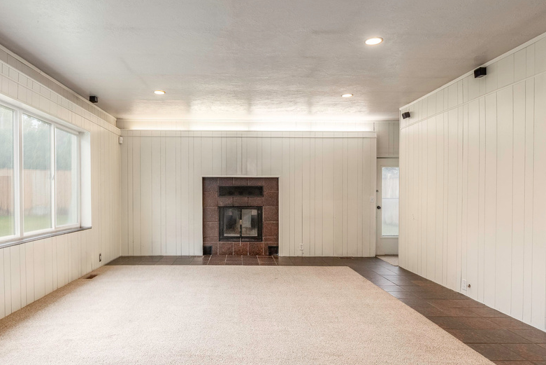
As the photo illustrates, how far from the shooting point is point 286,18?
2.93m

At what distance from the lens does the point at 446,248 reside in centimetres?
474

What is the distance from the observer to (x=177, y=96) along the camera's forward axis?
517 centimetres

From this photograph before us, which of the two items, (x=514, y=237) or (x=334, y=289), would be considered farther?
(x=334, y=289)

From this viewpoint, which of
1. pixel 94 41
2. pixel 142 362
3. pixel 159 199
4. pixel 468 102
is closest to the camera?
pixel 142 362

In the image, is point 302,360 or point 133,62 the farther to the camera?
point 133,62

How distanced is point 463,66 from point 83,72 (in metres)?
4.33

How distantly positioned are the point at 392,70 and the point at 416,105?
5.18 feet

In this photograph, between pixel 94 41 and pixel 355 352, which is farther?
pixel 94 41

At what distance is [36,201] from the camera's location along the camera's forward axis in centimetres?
404

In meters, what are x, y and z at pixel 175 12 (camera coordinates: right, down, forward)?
(-0.76, -1.31, 2.75)

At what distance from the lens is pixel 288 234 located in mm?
7015

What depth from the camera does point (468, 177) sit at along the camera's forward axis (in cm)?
434

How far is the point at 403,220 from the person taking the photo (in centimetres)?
594

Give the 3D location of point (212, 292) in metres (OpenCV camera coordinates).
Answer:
(-0.75, 1.34, 4.17)

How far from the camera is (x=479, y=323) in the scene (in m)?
3.38

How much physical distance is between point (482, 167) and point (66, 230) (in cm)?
526

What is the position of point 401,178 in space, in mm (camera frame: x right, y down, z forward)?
(2085, -56, 6008)

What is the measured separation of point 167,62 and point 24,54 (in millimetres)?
1427

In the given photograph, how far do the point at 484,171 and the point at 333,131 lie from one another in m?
3.37

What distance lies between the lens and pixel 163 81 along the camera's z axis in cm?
446

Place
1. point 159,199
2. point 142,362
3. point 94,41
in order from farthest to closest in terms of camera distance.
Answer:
point 159,199 > point 94,41 > point 142,362

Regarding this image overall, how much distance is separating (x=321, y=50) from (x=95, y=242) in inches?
171
